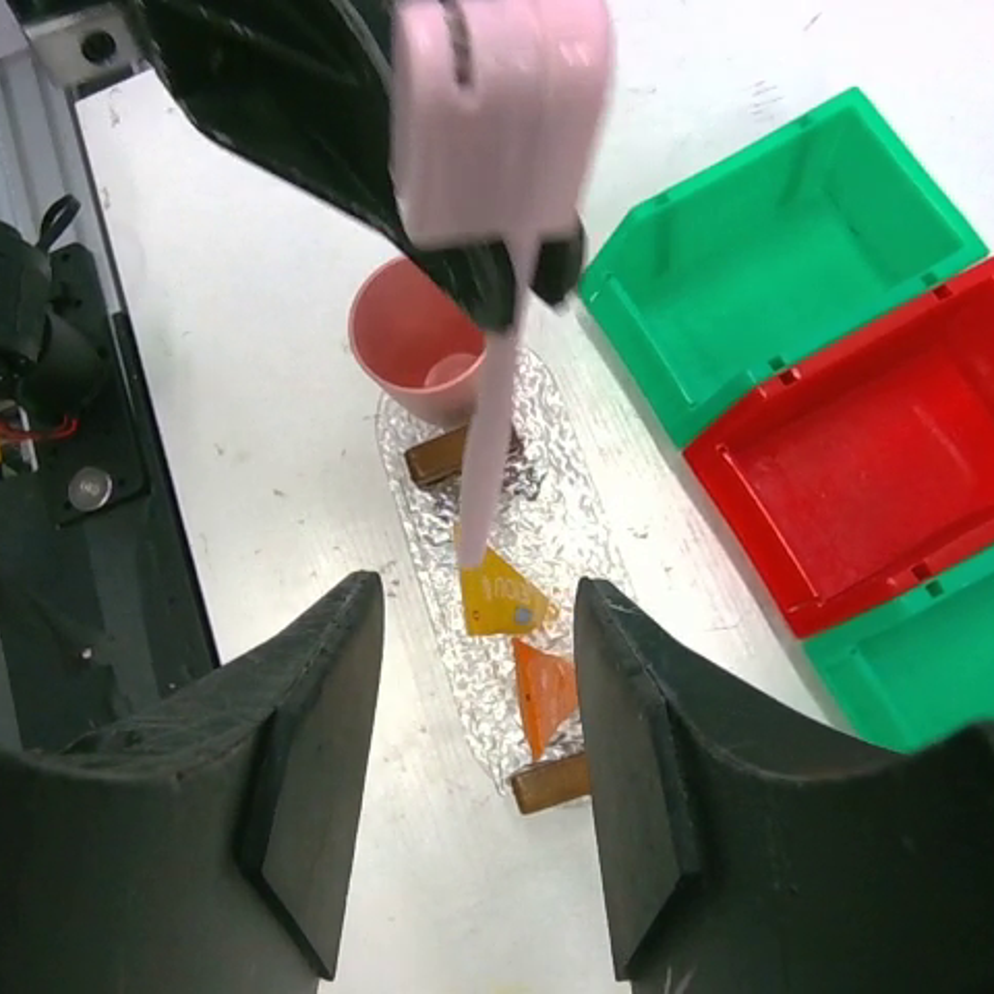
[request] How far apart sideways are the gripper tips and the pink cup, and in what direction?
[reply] 4.0 cm to the left, approximately.
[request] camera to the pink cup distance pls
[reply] Its depth is about 49.6 cm.
